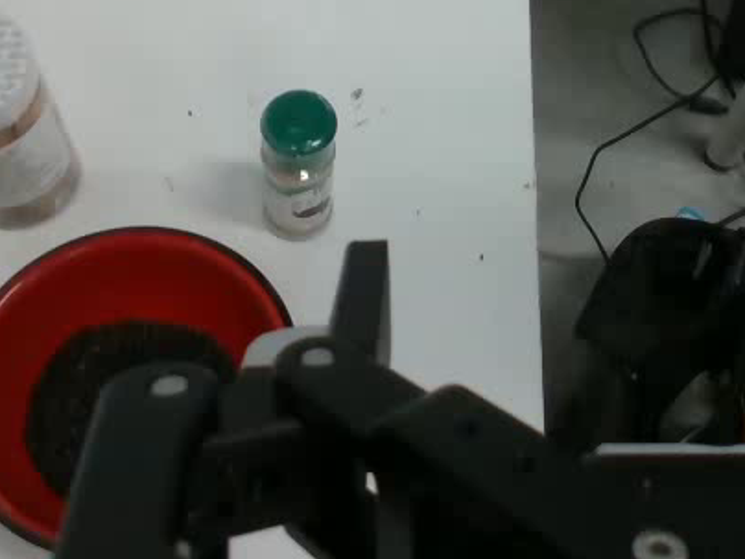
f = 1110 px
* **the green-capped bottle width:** 0.034 metres
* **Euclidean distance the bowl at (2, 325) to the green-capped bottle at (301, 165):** 0.156 metres
